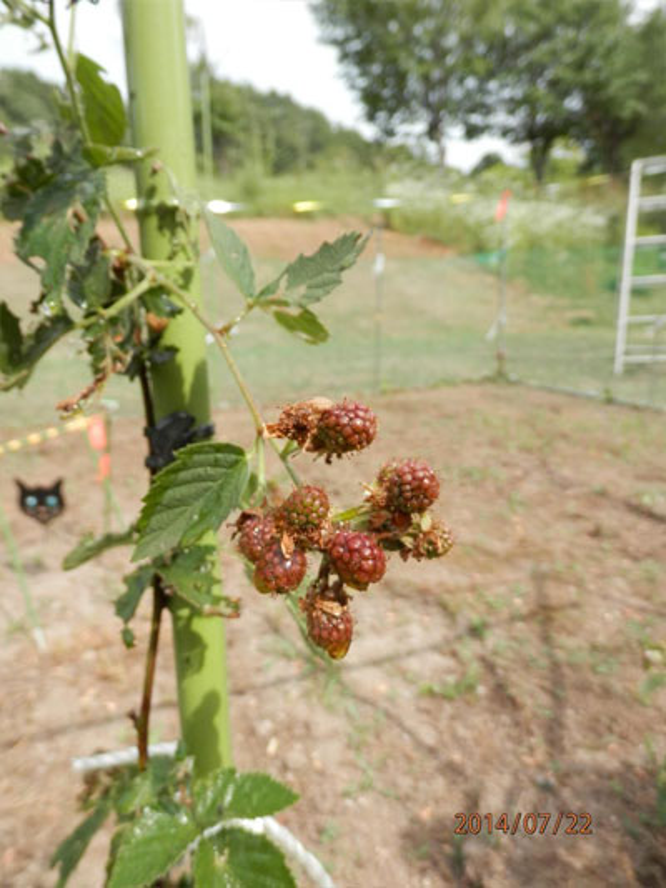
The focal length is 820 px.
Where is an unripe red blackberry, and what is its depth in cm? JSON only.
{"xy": [357, 558], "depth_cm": 21.6}
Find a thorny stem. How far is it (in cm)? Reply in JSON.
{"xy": [230, 365], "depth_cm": 25.4}
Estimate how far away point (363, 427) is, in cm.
21.9
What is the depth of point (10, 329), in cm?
30.3
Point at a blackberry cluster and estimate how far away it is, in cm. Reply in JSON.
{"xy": [345, 532], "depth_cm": 22.5}
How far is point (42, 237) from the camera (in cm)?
27.5
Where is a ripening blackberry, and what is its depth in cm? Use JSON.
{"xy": [343, 429], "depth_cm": 21.8}
